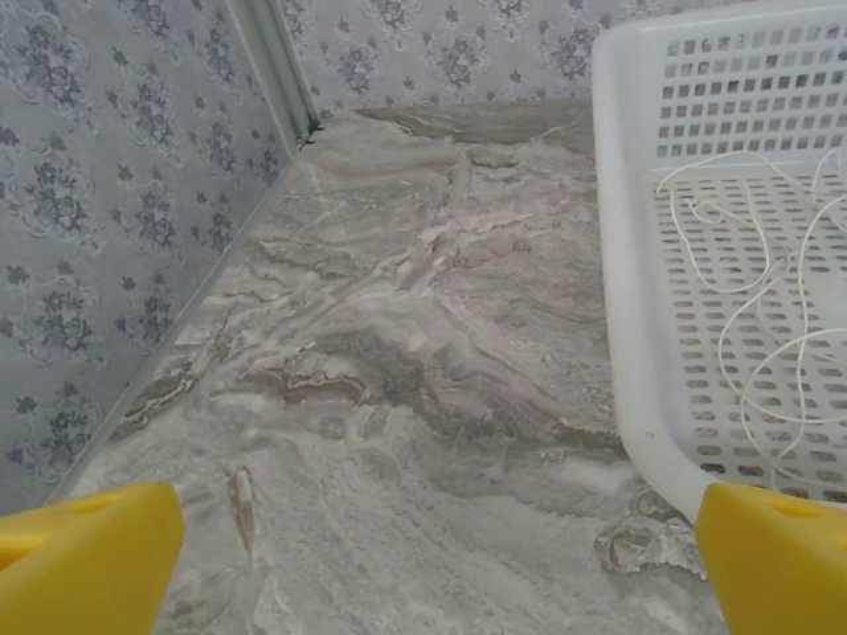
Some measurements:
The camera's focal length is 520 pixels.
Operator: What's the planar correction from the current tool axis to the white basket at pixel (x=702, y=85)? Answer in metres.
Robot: 0.184 right, 0.064 up
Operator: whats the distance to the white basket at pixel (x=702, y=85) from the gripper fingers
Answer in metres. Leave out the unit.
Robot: 0.380
